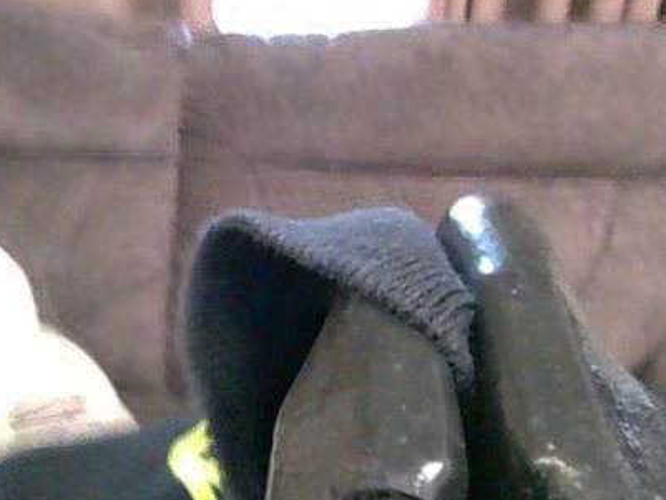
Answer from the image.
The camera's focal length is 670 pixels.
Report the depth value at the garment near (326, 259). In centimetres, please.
7.0
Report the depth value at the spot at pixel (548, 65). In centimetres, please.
93.1
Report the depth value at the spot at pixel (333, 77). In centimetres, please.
92.0
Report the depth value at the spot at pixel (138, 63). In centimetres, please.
90.8
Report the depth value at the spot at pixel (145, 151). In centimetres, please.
91.0
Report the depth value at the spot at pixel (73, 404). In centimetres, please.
64.7
